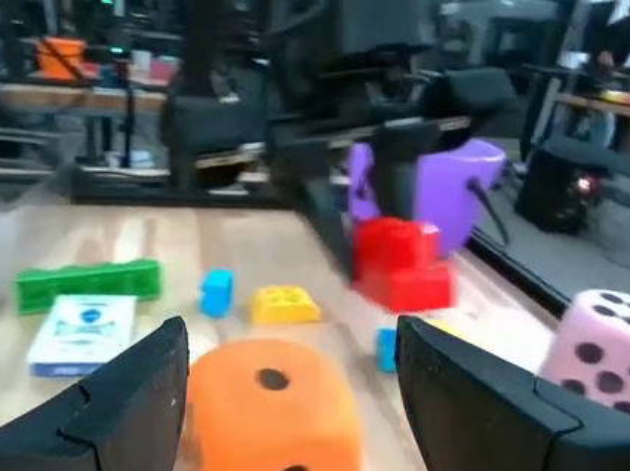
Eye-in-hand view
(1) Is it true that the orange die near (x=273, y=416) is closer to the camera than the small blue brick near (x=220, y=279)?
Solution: yes
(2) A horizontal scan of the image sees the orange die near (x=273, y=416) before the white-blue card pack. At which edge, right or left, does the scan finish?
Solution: left
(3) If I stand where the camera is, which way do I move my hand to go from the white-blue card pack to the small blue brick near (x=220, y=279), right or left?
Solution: right
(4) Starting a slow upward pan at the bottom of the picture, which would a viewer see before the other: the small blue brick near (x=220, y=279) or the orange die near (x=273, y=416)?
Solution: the orange die
